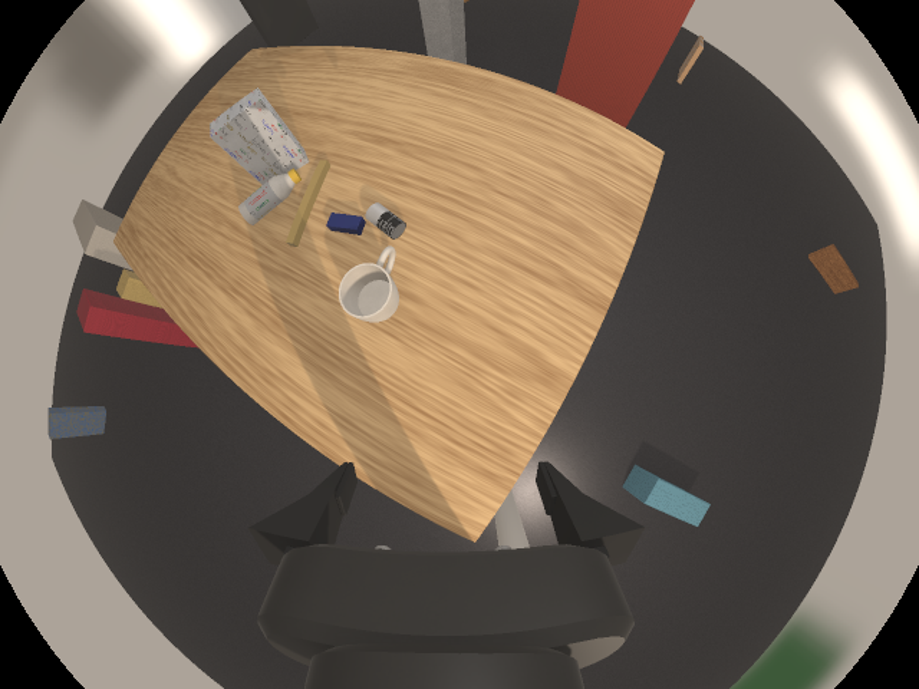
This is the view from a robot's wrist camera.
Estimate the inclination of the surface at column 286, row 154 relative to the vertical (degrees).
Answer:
0
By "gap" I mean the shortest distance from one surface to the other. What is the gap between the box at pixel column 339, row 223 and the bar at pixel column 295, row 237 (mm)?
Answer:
58
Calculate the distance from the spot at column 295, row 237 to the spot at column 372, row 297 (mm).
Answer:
187
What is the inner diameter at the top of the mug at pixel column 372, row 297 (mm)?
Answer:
71
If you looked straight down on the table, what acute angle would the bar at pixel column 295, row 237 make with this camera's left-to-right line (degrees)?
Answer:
77
